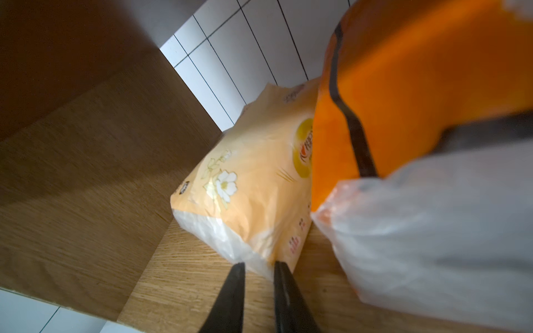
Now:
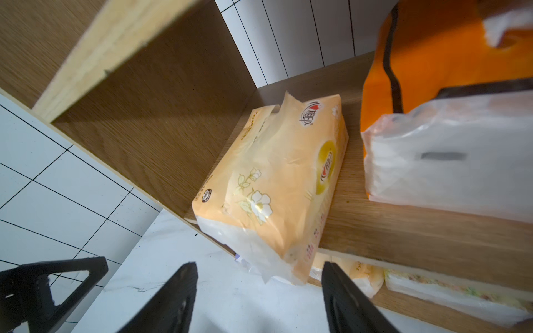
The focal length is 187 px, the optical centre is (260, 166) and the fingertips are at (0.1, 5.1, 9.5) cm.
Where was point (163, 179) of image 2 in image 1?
[80, 271]
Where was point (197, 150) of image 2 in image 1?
[139, 218]
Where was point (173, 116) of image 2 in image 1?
[99, 182]
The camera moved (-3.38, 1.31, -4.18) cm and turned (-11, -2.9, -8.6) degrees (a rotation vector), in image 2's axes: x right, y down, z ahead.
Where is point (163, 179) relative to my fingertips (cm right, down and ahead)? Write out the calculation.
Match in image 1: (80, 271)
Lens distortion: small
Without the rotation = (80, 271) rotated by (11, 2.9, 8.6) degrees = (99, 201)
Disparity in x = 99 - 163 = -64 px
Pixels from centre = 99 - 260 = -161 px
Depth = (focal length · move right - pixels from centre · move ahead) / disparity = (187 · (-3.38) - (-161) · (-4.18)) / (-64) = (-632.06 - 672.98) / (-64) = -1305.04 / (-64) = 20.4 cm
Right of the camera = (x - centre x) · depth / focal length = (163 - 260) · 20.4 / 187 = -10.6 cm
Down from the camera = (y - centre y) · depth / focal length = (179 - 166) · 20.4 / 187 = 1.4 cm
Offset = (right, down, depth) - fingertips = (-10.6, 1.4, 20.4) - (0.1, 5.1, 9.5) = (-10.7, -3.7, 10.9) cm
Between the fingers? no
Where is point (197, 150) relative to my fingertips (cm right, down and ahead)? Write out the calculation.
Match in image 1: (139, 218)
Lens distortion: small
Without the rotation = (139, 218) rotated by (11, 2.9, 8.6) degrees = (151, 163)
Disparity in x = 151 - 197 = -46 px
Pixels from centre = 151 - 260 = -109 px
Depth = (focal length · move right - pixels from centre · move ahead) / disparity = (187 · (-3.38) - (-109) · (-4.18)) / (-46) = (-632.06 - 455.62) / (-46) = -1087.68 / (-46) = 23.6 cm
Right of the camera = (x - centre x) · depth / focal length = (197 - 260) · 23.6 / 187 = -8.0 cm
Down from the camera = (y - centre y) · depth / focal length = (150 - 166) · 23.6 / 187 = -2.0 cm
Offset = (right, down, depth) - fingertips = (-8.0, -2.0, 23.6) - (0.1, 5.1, 9.5) = (-8.1, -7.1, 14.1) cm
Between the fingers? no
